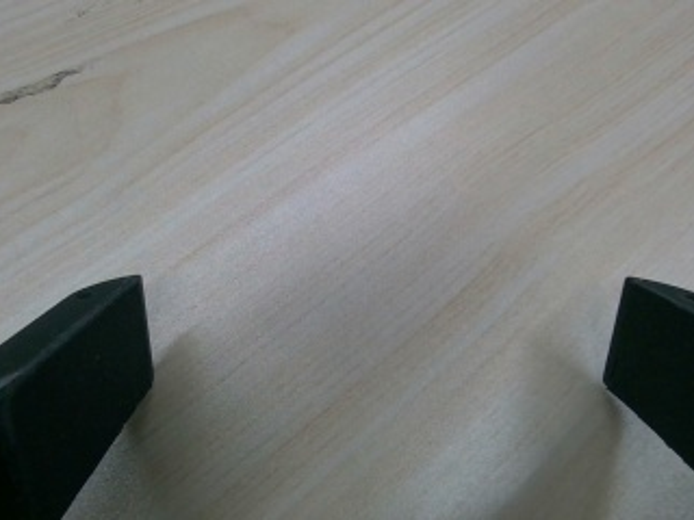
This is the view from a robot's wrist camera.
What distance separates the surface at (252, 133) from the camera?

Looks like 4.9 in.

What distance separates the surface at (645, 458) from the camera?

Looks like 3.6 in.

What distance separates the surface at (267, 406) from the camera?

Looks like 3.7 in.

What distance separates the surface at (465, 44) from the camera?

Looks like 5.6 in.

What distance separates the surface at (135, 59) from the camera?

Looks like 5.4 in.

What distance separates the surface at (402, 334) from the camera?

Looks like 4.0 in.

